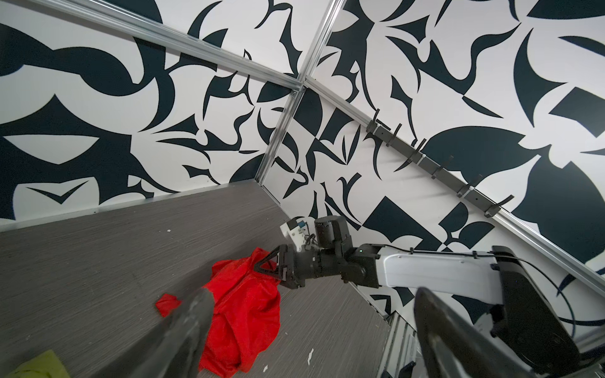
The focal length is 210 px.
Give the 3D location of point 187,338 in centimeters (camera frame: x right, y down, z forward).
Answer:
(-4.5, 5.4, 7.7)

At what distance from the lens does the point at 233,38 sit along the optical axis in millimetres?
536

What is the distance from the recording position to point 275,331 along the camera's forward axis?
48.1 centimetres

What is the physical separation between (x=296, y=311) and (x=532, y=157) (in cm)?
68.7

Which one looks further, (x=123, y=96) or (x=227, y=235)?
(x=227, y=235)

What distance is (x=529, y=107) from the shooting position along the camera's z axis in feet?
1.645

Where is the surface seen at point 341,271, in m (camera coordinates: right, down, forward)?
(0.066, 0.176, 0.439)

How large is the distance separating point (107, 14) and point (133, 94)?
147 millimetres

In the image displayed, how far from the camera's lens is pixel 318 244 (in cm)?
47.4

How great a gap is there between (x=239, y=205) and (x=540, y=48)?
0.903 metres

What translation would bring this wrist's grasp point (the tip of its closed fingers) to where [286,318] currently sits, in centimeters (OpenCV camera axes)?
(-5.8, 27.3, 43.7)

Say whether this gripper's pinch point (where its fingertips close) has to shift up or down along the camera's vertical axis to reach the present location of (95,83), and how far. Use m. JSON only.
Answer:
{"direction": "up", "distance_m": 0.225}

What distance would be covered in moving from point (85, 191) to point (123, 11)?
14.97 inches

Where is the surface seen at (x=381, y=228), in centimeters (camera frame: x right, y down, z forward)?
(24.3, 15.2, 72.4)

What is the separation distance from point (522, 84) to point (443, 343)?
68.3 centimetres

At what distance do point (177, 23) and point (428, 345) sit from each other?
1.970 ft

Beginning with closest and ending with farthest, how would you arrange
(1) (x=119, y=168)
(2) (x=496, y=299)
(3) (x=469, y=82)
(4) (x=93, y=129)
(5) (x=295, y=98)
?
(2) (x=496, y=299) < (4) (x=93, y=129) < (1) (x=119, y=168) < (3) (x=469, y=82) < (5) (x=295, y=98)

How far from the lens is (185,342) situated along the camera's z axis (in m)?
0.076

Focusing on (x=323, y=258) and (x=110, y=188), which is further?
(x=110, y=188)

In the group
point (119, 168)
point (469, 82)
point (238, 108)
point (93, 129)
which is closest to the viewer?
point (93, 129)

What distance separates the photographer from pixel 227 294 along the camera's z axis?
0.458 metres

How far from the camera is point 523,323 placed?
11.24 inches

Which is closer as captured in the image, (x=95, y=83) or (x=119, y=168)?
(x=95, y=83)

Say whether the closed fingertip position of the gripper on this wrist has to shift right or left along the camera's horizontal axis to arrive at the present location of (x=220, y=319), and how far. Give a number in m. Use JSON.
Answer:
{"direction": "left", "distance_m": 0.183}

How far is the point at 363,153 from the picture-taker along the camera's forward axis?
2.364ft

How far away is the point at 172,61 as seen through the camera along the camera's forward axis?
1.551ft

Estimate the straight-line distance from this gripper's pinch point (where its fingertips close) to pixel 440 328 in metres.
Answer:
0.051
